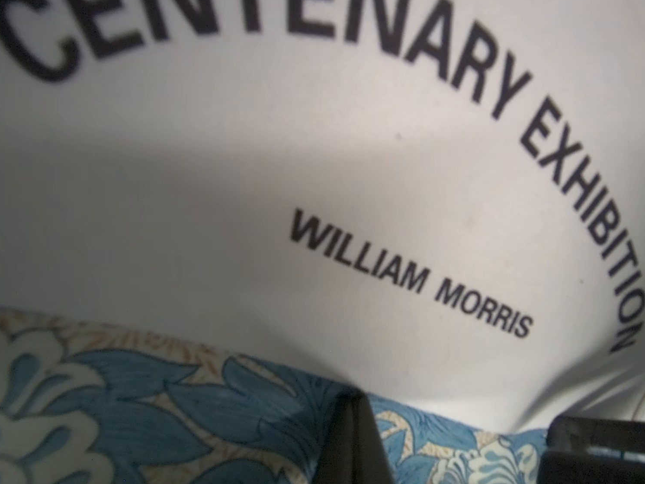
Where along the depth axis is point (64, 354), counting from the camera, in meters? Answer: Approx. 0.074 m.
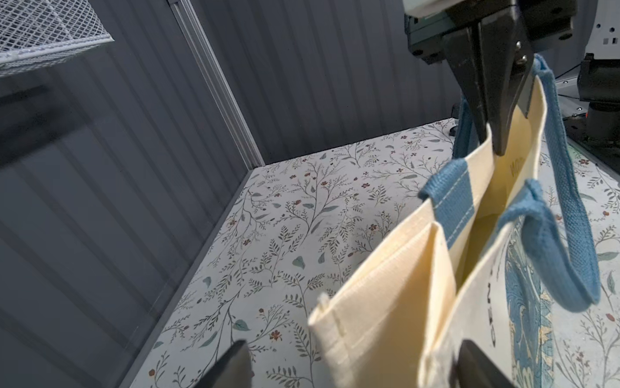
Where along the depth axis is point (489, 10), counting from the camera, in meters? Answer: Approx. 0.154 m.
